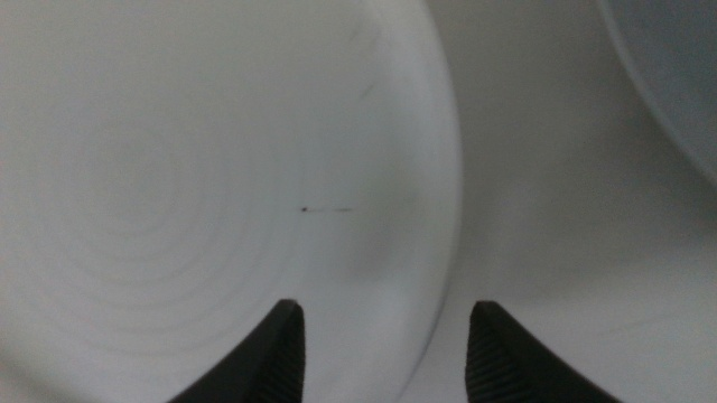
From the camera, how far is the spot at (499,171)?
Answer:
about 5.4 in
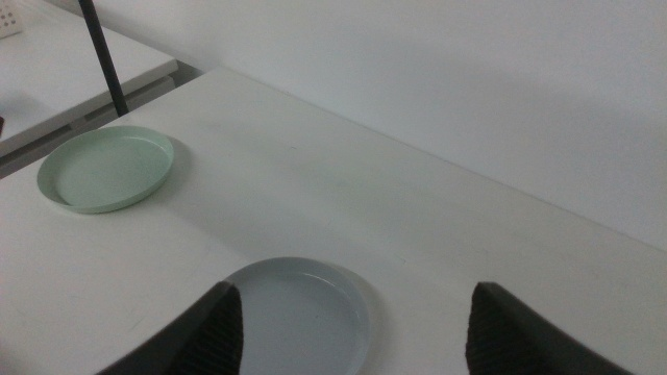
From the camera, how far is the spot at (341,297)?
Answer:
about 21.1 in
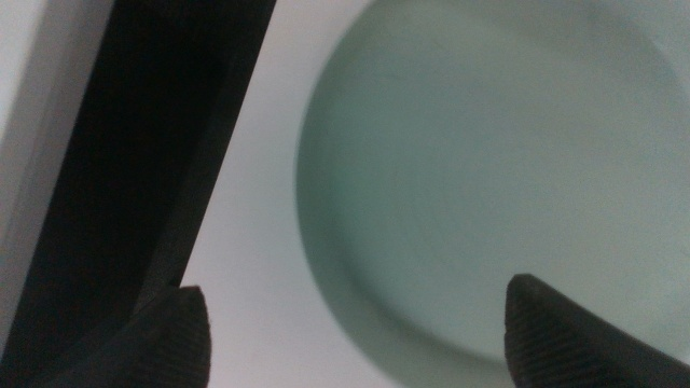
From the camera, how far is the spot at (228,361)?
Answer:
about 8.1 in
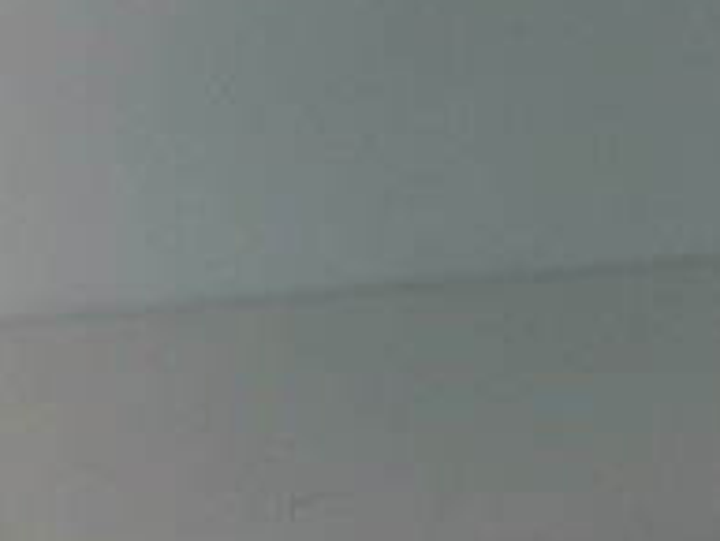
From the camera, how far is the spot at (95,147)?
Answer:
about 24.9 in
